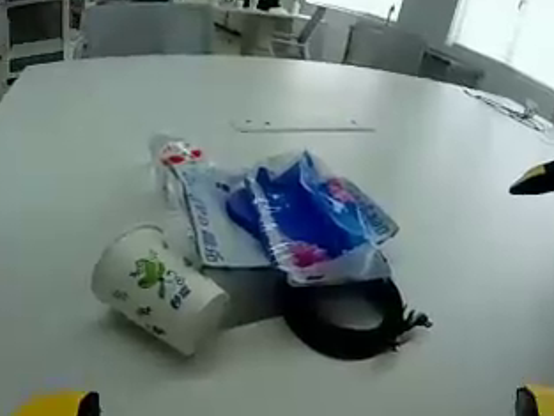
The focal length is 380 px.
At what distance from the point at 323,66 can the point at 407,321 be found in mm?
1094

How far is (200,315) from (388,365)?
0.501 feet

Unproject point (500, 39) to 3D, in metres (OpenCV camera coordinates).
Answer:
(1.659, -1.322, 2.264)

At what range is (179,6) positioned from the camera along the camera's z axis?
1100mm

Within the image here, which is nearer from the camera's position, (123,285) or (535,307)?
(123,285)

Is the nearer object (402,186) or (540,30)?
(402,186)

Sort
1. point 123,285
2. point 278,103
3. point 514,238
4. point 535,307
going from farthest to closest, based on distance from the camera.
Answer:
point 278,103, point 514,238, point 535,307, point 123,285

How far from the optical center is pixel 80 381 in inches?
8.38

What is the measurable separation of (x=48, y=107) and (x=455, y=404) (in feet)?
2.515

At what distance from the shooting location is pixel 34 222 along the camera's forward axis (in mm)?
338

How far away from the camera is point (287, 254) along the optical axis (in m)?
0.285

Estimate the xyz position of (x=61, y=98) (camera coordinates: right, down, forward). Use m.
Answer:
(-0.442, -0.227, 0.646)

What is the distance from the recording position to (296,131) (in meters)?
0.644

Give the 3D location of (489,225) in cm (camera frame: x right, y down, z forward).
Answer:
(31.1, 2.3, 48.5)

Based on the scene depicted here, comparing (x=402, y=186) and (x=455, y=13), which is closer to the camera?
(x=402, y=186)

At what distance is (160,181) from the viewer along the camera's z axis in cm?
43.7

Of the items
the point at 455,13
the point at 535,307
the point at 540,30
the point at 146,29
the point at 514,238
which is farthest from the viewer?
the point at 455,13

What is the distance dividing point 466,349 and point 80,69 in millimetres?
1005

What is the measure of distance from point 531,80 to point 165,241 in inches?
108.95

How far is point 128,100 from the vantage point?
66.5 cm

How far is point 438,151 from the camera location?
27.83 inches

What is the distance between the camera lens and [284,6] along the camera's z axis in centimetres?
363.6

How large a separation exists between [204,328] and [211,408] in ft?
0.180
